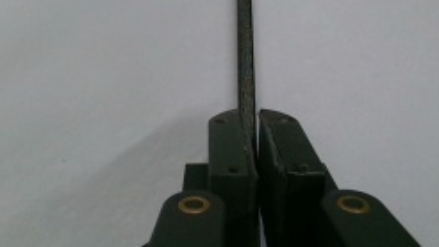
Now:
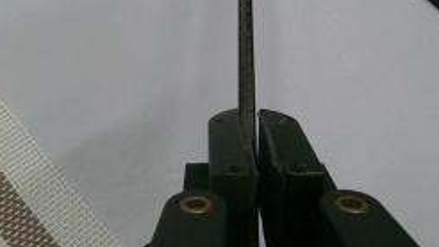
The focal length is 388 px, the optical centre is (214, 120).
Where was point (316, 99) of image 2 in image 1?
[258, 57]
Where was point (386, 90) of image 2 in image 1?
[354, 39]
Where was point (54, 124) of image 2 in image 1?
out of view
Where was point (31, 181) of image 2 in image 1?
out of view
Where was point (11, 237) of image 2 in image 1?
out of view
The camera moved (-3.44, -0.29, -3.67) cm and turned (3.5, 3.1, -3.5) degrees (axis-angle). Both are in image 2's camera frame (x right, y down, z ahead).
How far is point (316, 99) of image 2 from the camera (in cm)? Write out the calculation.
Same point in image 1: (258, 57)
Lens distortion: small
Without the rotation = (258, 57) rotated by (-3.5, -3.1, 3.5) degrees = (240, 83)
Parallax in x = 240 - 316 = -76 px
Pixels from centre = 240 - 214 = 26 px
Depth = (focal length * move right - pixels from centre * move ahead) / parallax = (388 * (-3.44) - 26 * (-3.67)) / (-76) = (-1334.72 - (-95.42)) / (-76) = -1239.3 / (-76) = 16.3 cm
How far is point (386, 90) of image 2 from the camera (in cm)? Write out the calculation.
Same point in image 1: (354, 39)
Lens distortion: small
Without the rotation = (354, 39) rotated by (-3.5, -3.1, 3.5) degrees = (333, 72)
Parallax in x = 333 - 386 = -53 px
Pixels from centre = 333 - 214 = 119 px
Depth = (focal length * move right - pixels from centre * move ahead) / parallax = (388 * (-3.44) - 119 * (-3.67)) / (-53) = (-1334.72 - (-436.73)) / (-53) = -897.99 / (-53) = 16.9 cm
